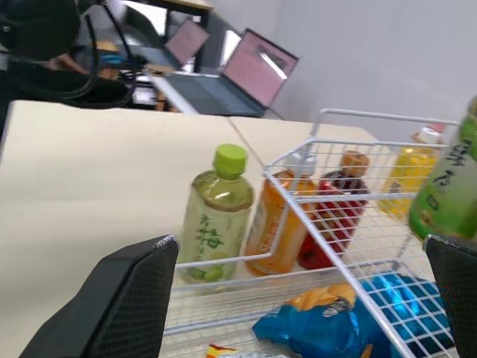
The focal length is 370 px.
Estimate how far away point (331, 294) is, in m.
0.304
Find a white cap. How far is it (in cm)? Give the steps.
Position in the image: (300, 163)
Opposite edges: (297, 173), (305, 151)
Apparent size = sqrt((305 - 297)^2 + (173 - 151)^2) = 23 px
Actual size: about 1.9 cm
Distance = focal length * actual size / apparent size = 370 * 1.9 / 23 = 30.6 cm
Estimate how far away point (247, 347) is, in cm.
34.5
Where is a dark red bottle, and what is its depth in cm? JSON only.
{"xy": [340, 183], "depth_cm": 41.5}
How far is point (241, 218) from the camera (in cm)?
34.9
